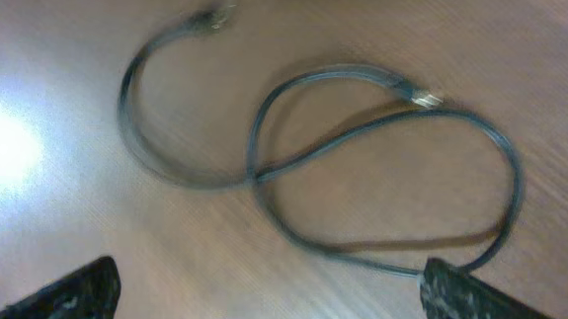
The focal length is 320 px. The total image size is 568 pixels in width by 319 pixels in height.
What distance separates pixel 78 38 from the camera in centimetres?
25.9

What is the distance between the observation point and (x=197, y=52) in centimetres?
25.3

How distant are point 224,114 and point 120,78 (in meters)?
0.094

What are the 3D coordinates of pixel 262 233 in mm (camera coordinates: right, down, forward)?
(-17, 58, 251)

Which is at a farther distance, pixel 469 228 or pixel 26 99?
pixel 26 99

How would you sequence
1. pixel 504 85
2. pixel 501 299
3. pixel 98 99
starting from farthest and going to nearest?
pixel 98 99 → pixel 504 85 → pixel 501 299

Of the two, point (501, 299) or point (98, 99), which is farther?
point (98, 99)

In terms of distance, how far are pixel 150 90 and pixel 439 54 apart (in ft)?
0.740

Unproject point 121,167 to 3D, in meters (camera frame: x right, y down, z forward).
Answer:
(-0.133, 0.006, 0.258)

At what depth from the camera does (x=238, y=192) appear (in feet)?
0.826

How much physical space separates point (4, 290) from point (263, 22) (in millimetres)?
316

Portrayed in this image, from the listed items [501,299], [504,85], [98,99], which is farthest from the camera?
[98,99]

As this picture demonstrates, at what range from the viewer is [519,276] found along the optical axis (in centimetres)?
23.9

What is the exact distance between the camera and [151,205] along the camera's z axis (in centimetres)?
25.7

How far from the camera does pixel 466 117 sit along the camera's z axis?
0.785ft

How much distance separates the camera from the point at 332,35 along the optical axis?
0.246m

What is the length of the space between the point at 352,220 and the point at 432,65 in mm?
131

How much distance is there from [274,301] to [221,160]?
4.64 inches

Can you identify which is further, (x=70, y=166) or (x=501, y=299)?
(x=70, y=166)

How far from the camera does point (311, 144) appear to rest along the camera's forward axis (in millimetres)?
248

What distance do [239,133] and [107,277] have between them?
0.174m

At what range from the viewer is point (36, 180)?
263mm

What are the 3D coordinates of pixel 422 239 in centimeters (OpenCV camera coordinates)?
(10.3, 6.0, 24.3)
